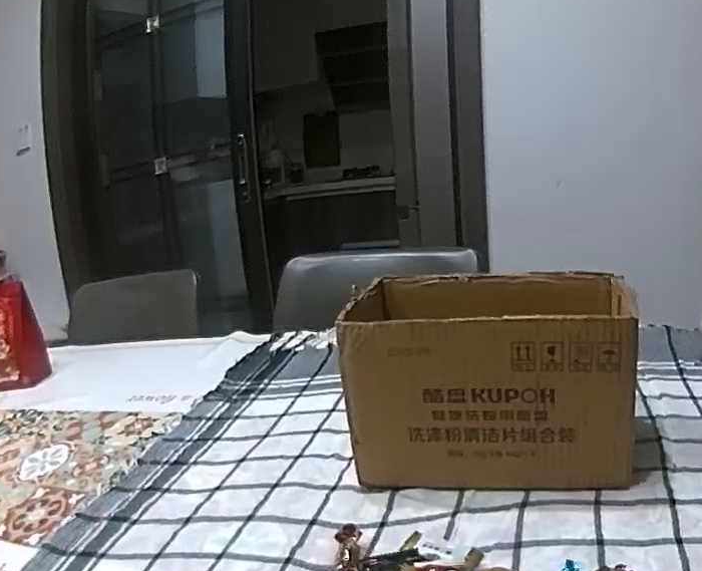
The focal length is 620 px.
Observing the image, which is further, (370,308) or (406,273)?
(406,273)

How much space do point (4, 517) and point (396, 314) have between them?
1.597 feet

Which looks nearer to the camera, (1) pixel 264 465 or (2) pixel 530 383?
(2) pixel 530 383

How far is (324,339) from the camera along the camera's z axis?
3.157ft

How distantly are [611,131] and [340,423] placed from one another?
118.1 centimetres

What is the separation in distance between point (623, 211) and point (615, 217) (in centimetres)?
2.7

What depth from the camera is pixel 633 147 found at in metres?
1.456

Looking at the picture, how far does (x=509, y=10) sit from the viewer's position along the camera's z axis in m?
1.484

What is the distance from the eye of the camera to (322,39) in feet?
12.525

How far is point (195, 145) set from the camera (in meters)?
2.018

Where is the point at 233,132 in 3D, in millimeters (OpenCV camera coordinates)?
(-394, -493, 1935)

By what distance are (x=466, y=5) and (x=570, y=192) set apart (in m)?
0.585

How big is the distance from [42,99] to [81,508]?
1.983 metres

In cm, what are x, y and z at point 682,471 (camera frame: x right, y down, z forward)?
(28.3, 15.5, 45.9)

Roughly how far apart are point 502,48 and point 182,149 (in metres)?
1.089

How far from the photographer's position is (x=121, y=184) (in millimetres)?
2153

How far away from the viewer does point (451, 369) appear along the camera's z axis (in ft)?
1.516

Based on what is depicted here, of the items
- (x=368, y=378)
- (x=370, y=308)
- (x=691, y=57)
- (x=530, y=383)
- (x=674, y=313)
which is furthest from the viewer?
(x=674, y=313)

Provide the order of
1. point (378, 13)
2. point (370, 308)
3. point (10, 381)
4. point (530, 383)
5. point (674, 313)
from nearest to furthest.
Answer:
point (530, 383)
point (370, 308)
point (10, 381)
point (674, 313)
point (378, 13)

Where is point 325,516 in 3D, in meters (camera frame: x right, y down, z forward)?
(-0.026, 0.187, 0.488)

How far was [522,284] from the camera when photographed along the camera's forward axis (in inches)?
22.52

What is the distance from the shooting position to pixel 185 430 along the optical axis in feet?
2.328

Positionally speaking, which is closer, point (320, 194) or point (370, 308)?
point (370, 308)
